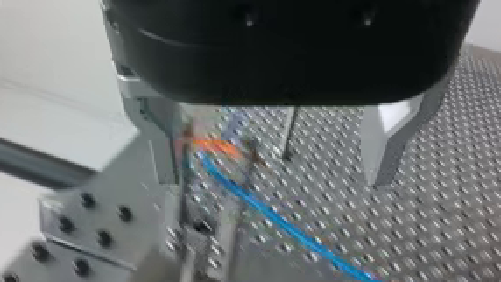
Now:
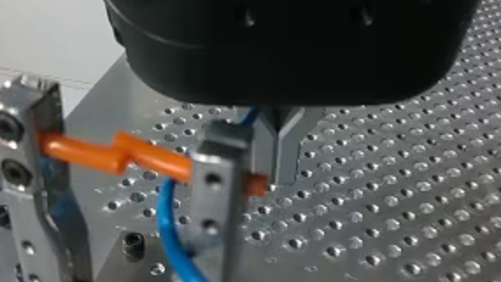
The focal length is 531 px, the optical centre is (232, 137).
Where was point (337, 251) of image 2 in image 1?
[314, 255]
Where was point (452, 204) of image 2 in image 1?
[405, 235]
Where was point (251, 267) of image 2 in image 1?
[253, 256]
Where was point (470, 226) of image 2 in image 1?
[414, 252]
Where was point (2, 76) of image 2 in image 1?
[46, 98]
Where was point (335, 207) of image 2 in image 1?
[318, 226]
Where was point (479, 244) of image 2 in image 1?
[417, 264]
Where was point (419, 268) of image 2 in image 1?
[371, 274]
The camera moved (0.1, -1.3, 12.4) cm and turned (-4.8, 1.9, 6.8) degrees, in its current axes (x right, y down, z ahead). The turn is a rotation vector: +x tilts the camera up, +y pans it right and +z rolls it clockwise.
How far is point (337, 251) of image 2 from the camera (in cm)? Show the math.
Same point in image 1: (314, 255)
Lens distortion: small
With the camera's turn undone = (314, 255) rotated by (4.8, -1.9, -6.8) degrees = (306, 199)
Shift in y = 199 − 251 = -52 px
Pixels from centre = 199 − 137 = 62 px
Depth = (focal length × move down − pixels from centre × move ahead) / shift = (531 × (-1.3) − 62 × 12.4) / (-52) = (-690.3 − 768.8) / (-52) = -1459.1 / (-52) = 28.1 cm
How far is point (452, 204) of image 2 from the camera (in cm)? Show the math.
Same point in image 1: (405, 235)
Lens distortion: small
With the camera's turn undone = (405, 235) rotated by (4.8, -1.9, -6.8) degrees = (392, 169)
Shift in x = 392 − 452 = -60 px
Pixels from centre = 392 − 232 = 160 px
Depth = (focal length × move right − pixels from centre × move ahead) / shift = (531 × 0.1 − 160 × 12.4) / (-60) = (53.1 − 1984) / (-60) = -1930.9 / (-60) = 32.2 cm
